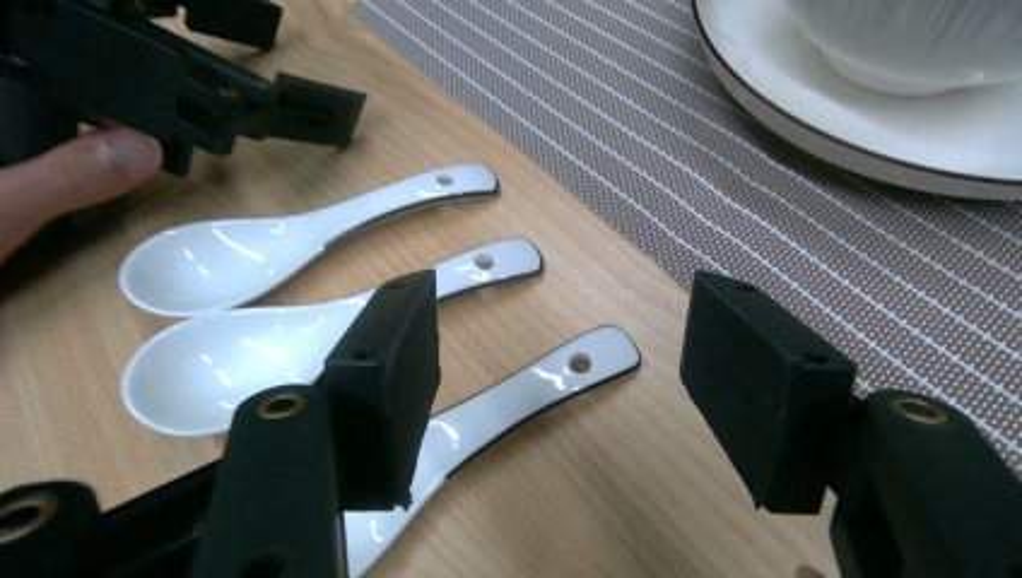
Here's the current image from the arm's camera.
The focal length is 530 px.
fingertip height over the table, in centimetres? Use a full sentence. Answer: To bring its tips level with the table, the hand must descend 5.8 cm.
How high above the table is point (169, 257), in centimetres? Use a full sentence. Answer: Point (169, 257) is 2.1 cm above the table.
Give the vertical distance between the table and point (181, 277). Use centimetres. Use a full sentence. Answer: Relative to the table, the height of point (181, 277) is 1.8 cm.
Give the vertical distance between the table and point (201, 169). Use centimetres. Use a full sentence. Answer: Measured up from the table, point (201, 169) is at 0.0 cm.
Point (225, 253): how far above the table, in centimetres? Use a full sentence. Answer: Measured up from the table, point (225, 253) is at 1.6 cm.
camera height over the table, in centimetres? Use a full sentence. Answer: The camera is 16.0 cm above the table.
